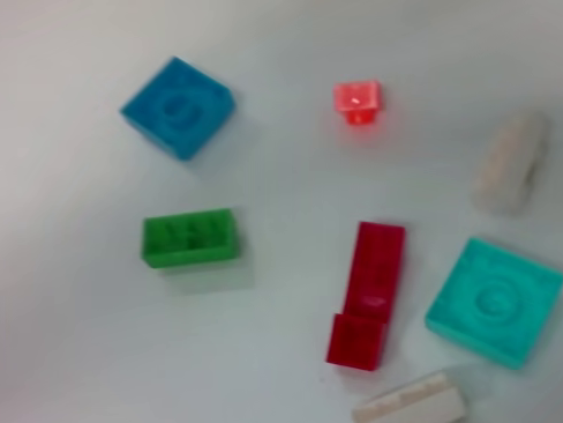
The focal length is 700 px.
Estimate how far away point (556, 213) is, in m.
0.23
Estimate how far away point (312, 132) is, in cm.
26.8
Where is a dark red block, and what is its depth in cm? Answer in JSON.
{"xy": [367, 295], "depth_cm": 22.4}
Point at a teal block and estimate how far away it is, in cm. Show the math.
Pixel: (496, 303)
Edges: (447, 277), (544, 326)
Size in the image = √((544 - 447)² + (326 - 277)²) = 109 px
Actual size ≈ 3.2 cm
Distance = focal length · actual size / size in the image = 700 · 3.2 / 109 = 20.6 cm
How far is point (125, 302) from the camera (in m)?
0.25
